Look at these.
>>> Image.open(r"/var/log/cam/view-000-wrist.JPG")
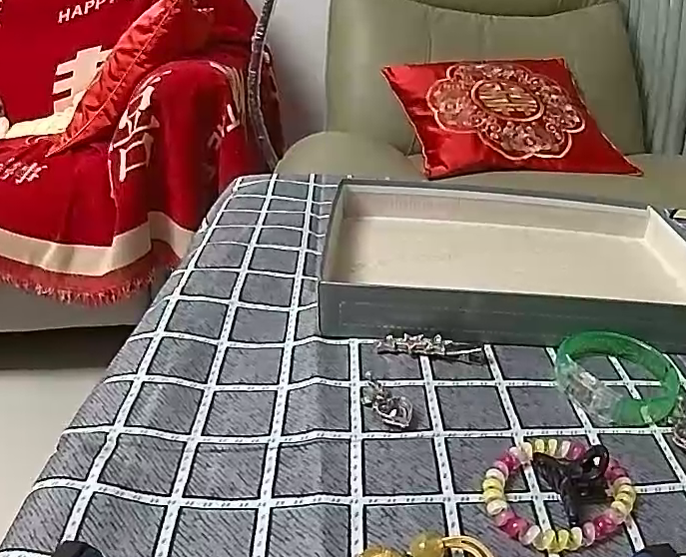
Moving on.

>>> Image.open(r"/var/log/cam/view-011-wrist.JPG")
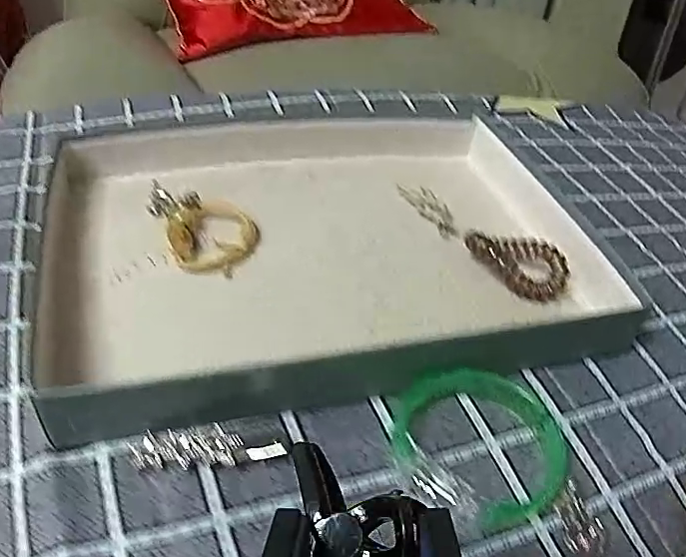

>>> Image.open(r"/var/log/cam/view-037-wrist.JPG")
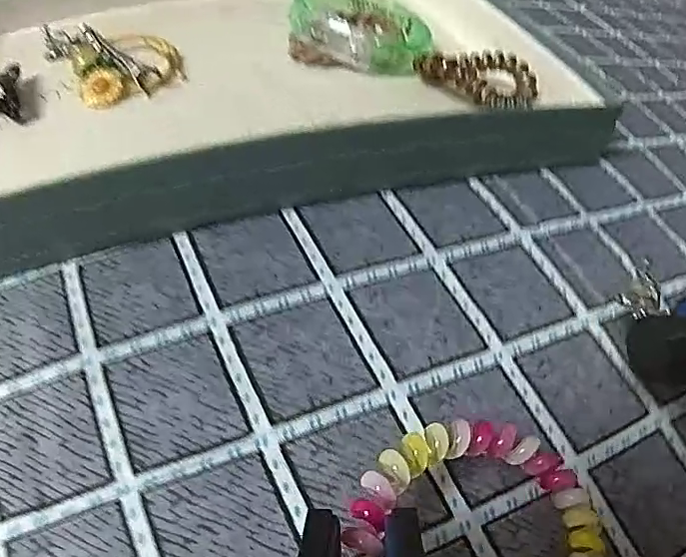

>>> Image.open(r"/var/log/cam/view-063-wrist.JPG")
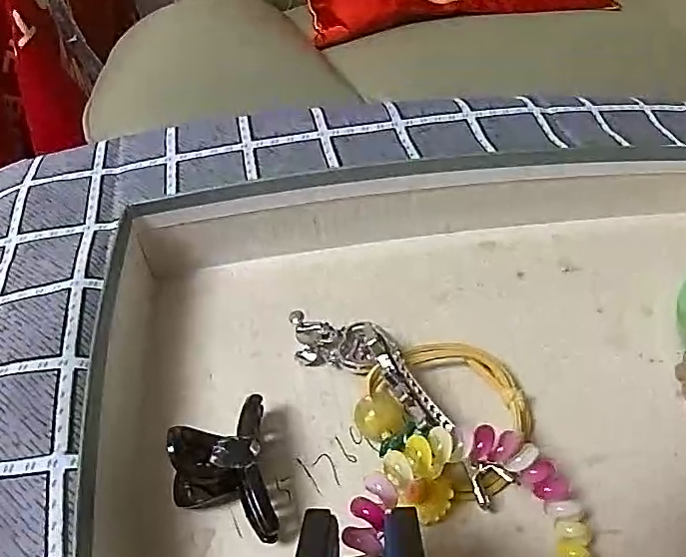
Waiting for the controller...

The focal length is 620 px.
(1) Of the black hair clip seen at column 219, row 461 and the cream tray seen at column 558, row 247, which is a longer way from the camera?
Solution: The cream tray.
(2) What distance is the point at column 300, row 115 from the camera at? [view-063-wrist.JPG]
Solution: 32.4 centimetres.
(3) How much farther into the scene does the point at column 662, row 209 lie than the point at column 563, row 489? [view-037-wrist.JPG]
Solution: 10.9 centimetres.
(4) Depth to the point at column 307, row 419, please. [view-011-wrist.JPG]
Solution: 25.1 centimetres.
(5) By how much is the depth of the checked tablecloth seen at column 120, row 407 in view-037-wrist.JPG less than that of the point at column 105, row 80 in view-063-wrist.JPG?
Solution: 40.4 centimetres.
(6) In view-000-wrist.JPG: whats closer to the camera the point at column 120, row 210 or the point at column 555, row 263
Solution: The point at column 555, row 263.
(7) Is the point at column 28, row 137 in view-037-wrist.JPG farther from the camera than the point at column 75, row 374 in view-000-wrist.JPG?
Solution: No.
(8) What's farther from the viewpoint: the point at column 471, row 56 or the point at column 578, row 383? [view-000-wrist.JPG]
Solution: The point at column 471, row 56.
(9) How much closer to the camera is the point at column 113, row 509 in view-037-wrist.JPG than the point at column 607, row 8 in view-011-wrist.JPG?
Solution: 116.9 centimetres.
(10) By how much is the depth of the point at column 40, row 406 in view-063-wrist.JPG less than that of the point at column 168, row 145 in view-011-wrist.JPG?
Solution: 18.7 centimetres.
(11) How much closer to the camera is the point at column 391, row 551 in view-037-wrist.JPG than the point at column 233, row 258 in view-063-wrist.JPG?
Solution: 13.3 centimetres.
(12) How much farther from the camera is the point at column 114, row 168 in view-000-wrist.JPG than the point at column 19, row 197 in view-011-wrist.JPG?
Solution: 63.7 centimetres.
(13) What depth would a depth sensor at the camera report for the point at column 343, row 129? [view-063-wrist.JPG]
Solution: 31.7 centimetres.
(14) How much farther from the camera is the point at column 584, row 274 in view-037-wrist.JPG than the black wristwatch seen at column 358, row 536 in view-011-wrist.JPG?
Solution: 10.8 centimetres.
